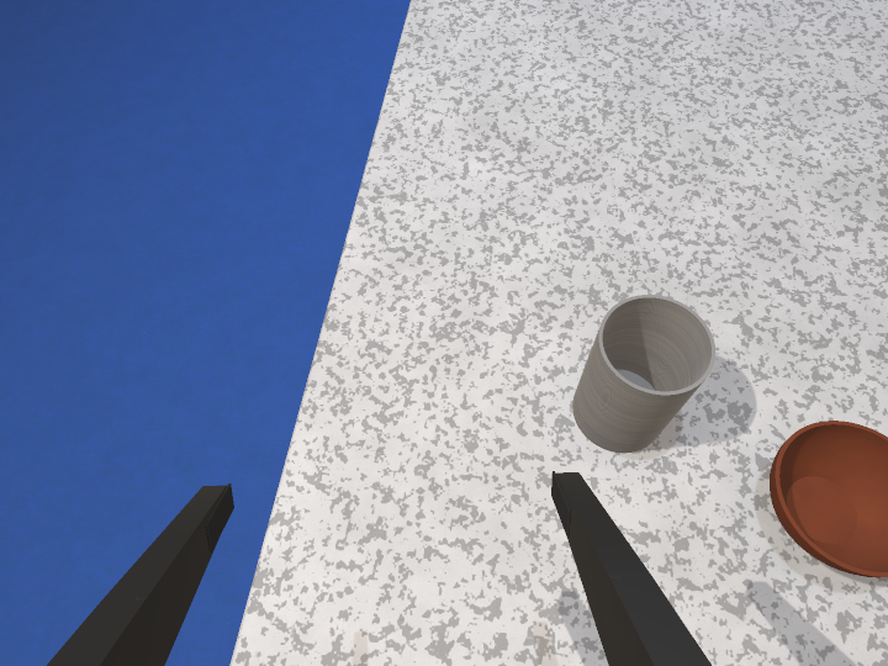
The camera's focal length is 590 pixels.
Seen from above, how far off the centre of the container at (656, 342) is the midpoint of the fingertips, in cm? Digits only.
17.6
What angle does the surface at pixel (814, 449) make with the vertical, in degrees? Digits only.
33
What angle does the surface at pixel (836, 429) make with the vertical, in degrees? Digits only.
12
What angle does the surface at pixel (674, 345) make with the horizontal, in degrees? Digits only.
90
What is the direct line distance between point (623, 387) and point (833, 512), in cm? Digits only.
18.1
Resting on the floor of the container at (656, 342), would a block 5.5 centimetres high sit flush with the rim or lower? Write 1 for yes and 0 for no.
1
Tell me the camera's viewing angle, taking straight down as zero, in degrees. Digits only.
29
